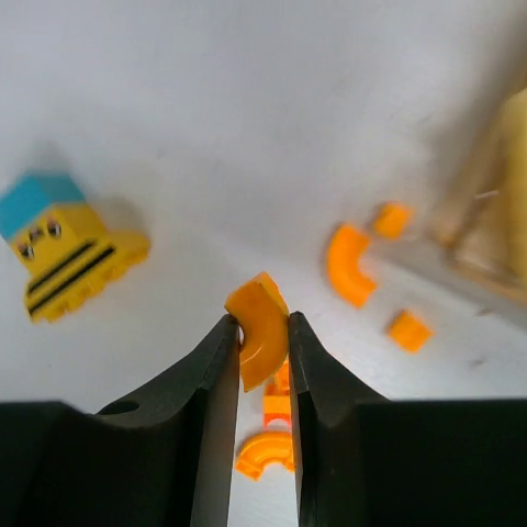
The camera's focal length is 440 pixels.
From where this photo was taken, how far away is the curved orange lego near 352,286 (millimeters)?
Around 215 millimeters
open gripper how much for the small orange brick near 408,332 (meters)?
Around 0.018 meters
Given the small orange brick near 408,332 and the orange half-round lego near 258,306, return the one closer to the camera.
The orange half-round lego
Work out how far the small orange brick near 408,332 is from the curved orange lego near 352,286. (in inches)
Around 1.4 inches
